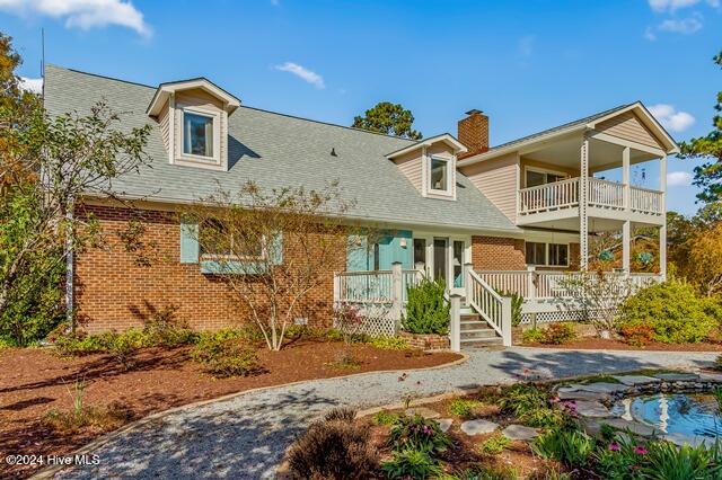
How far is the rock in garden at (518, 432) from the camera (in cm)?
456.2
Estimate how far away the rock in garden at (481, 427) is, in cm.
480.1
